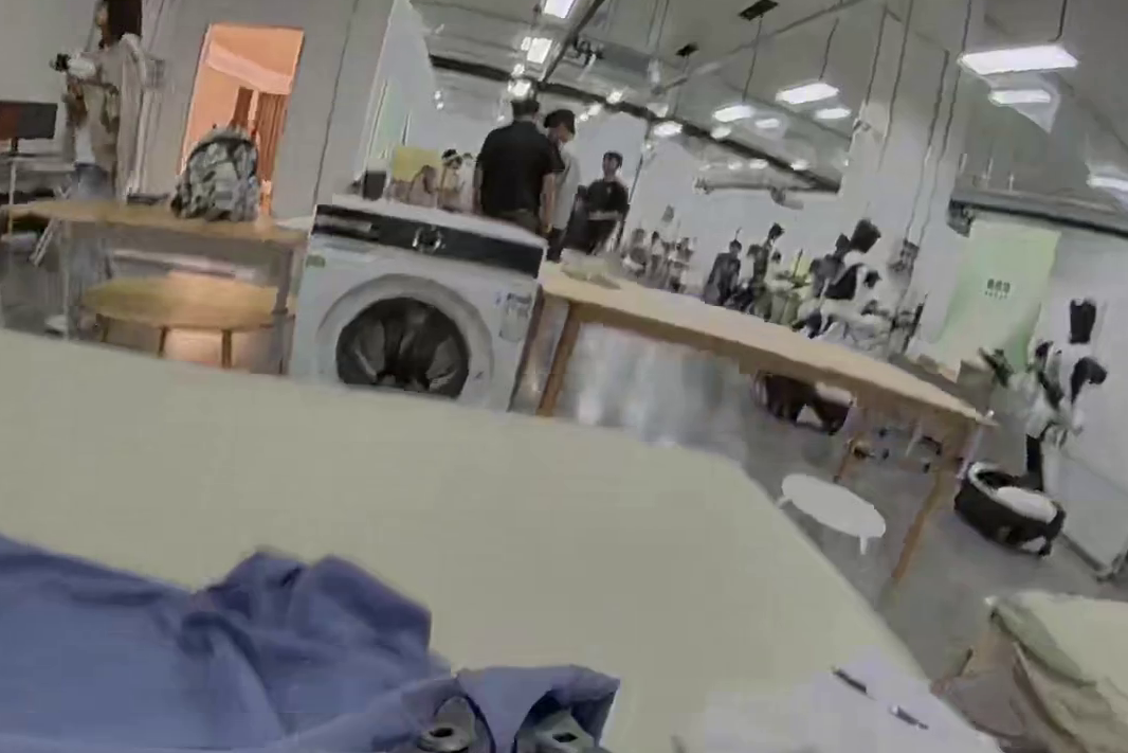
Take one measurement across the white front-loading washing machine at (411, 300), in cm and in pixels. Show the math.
Actual span ≈ 58.1 cm
Endpoints: (300, 283), (529, 318)
Apparent span = sqrt((529 - 300)^2 + (318 - 283)^2) = 232 px
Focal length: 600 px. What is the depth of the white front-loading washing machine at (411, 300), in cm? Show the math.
Depth = focal length * actual span / apparent span = 600 * 58.1 / 232 = 150.3 cm
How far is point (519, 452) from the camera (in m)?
0.902
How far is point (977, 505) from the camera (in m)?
2.849
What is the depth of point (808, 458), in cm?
350.8
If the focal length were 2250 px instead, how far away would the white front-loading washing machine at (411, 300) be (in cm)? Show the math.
Depth = focal length * actual span / apparent span = 2250 * 58.1 / 232 = 563.5 cm
